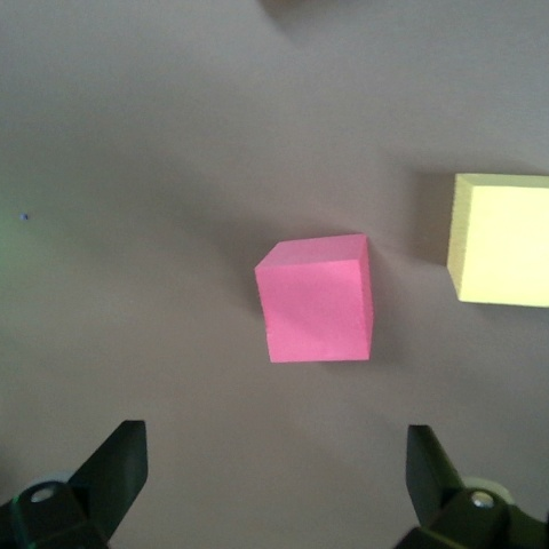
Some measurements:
Tell me: which way should the gripper move sideways to line up with the pink block at (313, 280), left or right? Answer: Right
Reply with right or left: which side of the pink block at (313, 280) is the yellow block at (528, 233) on in the image? Answer: Right
Would the fingertips stop short of the yellow block at (528, 233) with the gripper advancing 0.04 m? Answer: Yes
